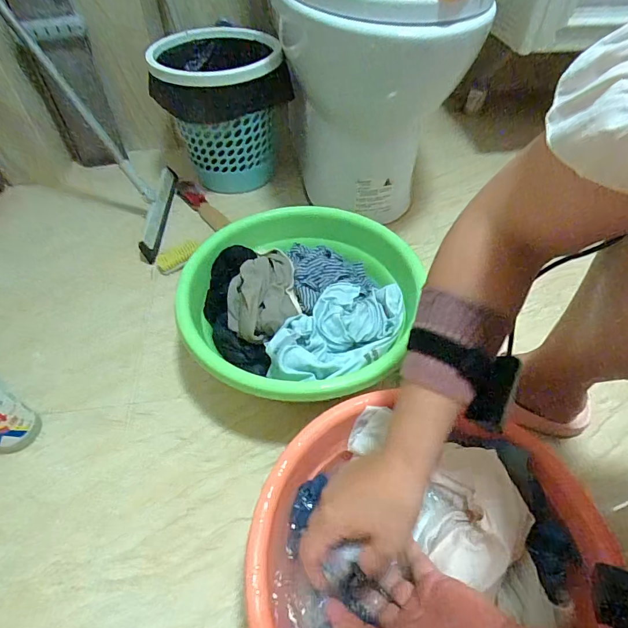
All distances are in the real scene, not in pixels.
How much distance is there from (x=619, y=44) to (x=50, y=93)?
1.097 m

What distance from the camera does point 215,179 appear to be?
35.97 inches

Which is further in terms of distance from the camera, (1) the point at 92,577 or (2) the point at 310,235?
(2) the point at 310,235

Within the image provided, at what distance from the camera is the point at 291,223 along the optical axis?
0.697m

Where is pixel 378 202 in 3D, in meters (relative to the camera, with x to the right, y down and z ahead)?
(0.134, -0.232, 0.833)

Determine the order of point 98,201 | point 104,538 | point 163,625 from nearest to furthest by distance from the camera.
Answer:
point 163,625 → point 104,538 → point 98,201

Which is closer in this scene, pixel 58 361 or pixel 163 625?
pixel 163 625

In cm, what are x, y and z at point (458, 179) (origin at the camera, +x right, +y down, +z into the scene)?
(36.0, -33.6, 100.2)

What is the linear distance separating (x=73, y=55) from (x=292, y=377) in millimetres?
870

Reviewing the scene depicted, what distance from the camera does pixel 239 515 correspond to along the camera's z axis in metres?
0.513

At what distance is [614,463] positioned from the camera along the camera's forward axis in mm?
552

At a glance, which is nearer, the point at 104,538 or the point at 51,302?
the point at 104,538

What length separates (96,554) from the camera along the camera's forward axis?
1.588 ft

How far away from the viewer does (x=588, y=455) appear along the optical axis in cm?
55.8

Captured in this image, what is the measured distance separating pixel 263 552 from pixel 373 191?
66.2cm

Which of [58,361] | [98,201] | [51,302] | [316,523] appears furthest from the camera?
[98,201]

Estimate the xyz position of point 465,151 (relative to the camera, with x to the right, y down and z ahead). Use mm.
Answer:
(408, -437, 1081)

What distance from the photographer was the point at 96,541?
493 mm

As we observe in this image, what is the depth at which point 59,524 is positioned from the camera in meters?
0.504

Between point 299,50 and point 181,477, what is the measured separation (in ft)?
2.284

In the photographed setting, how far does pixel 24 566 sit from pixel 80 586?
75 mm

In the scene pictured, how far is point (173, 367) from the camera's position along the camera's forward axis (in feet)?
2.123

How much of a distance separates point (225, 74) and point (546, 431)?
30.70 inches
